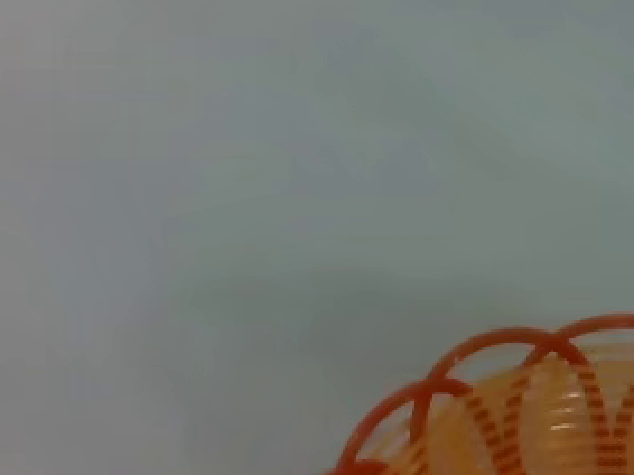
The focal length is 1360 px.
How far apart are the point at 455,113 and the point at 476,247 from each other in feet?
0.19

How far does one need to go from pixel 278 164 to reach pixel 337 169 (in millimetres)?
17

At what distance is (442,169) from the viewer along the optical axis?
0.41 m

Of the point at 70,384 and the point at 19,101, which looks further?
the point at 19,101

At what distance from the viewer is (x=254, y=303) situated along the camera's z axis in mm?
367

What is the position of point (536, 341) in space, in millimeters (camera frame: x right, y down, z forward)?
(50, 24, 306)

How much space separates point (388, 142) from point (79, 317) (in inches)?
4.48

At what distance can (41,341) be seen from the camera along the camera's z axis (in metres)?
0.35

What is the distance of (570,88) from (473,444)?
0.603ft

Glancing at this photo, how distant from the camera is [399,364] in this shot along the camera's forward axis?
0.36 metres

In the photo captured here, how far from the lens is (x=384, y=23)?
456mm

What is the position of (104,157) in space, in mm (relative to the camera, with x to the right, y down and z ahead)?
(-60, -22, 396)

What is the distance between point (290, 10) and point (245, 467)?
17.9 centimetres

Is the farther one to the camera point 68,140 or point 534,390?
point 68,140

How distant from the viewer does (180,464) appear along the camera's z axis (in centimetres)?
33.0

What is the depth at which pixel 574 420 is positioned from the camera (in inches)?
12.22

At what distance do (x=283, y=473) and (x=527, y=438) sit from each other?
6.3cm

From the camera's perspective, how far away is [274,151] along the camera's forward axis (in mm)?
407

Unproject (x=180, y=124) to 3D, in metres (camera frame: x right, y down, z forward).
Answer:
(-0.040, -0.033, 0.410)

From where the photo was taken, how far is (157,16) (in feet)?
1.45

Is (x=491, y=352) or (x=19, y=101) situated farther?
(x=19, y=101)
